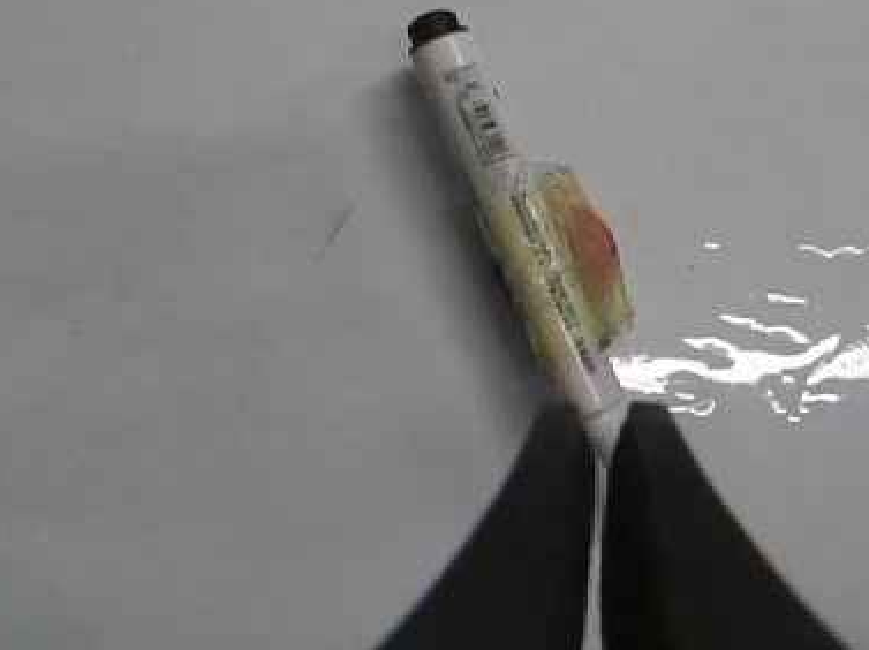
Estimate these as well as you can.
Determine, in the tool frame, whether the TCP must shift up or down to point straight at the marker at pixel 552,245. down
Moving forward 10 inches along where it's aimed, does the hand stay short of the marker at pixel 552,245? no
